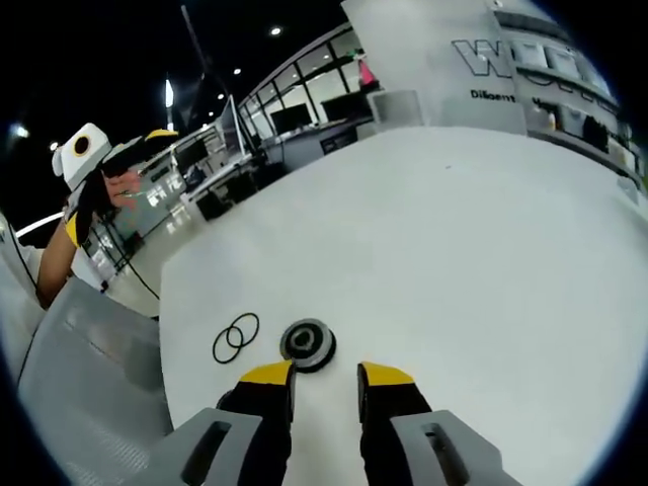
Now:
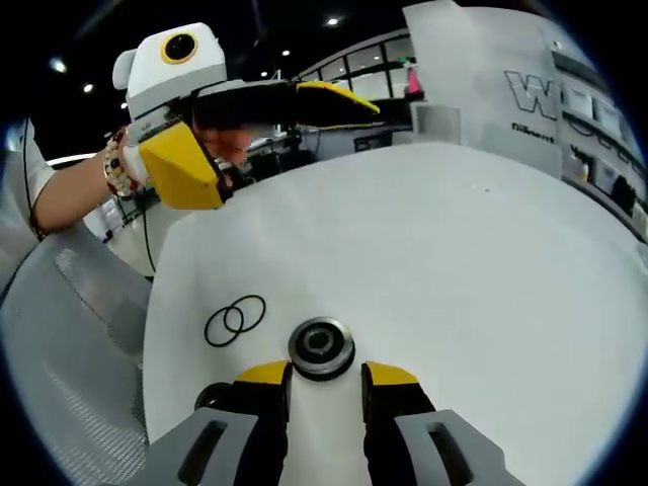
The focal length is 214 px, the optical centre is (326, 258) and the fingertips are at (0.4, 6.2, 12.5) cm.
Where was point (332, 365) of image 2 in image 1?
[316, 357]
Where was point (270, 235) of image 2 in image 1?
[253, 255]
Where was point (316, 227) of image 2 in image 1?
[291, 240]
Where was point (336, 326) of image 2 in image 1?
[316, 324]
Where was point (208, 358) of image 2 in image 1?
[219, 375]
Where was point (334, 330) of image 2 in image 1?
[314, 328]
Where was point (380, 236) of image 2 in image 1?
[350, 236]
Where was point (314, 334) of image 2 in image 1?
[299, 334]
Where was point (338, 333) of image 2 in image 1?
[318, 330]
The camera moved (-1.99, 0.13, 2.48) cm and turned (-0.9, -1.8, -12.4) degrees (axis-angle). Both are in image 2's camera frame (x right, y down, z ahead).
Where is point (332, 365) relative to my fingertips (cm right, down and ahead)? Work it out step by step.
Match in image 1: (316, 357)
Lens distortion: too large to triangulate
Depth ≈ 11.5 cm
Right of the camera ≈ 0.3 cm
Down from the camera ≈ 6.3 cm
From the fingertips = (right, down, depth) - fingertips = (0.3, 6.3, 11.5) - (0.4, 6.2, 12.5) = (-0.1, 0.1, -1.0) cm
Would closing now pinch that exact spot? yes
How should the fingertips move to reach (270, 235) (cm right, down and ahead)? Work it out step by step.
Match in image 1: (253, 255)
Lens distortion: small
Without the rotation = (253, 255) rotated by (0.9, 1.8, 12.4) degrees = (263, 237)
Shift in x = 263 - 270 = -7 px, too small to triangulate
Depth ≈ 29.2 cm
Right of the camera ≈ -7.8 cm
Down from the camera ≈ -3.3 cm
From the fingertips = (right, down, depth) - fingertips = (-7.8, -3.3, 29.2) - (0.4, 6.2, 12.5) = (-8.2, -9.5, 16.7) cm
Would closing now pinch that exact spot? no
